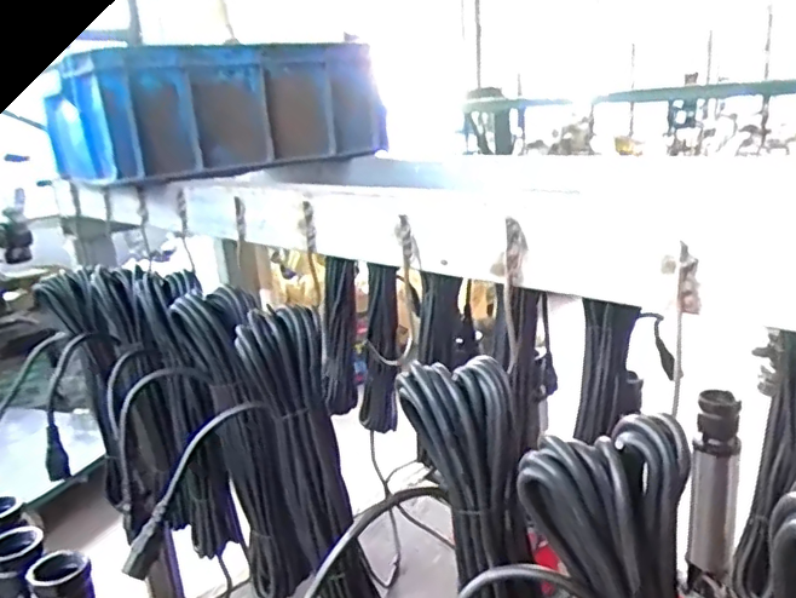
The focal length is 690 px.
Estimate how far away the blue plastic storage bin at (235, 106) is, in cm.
83.6
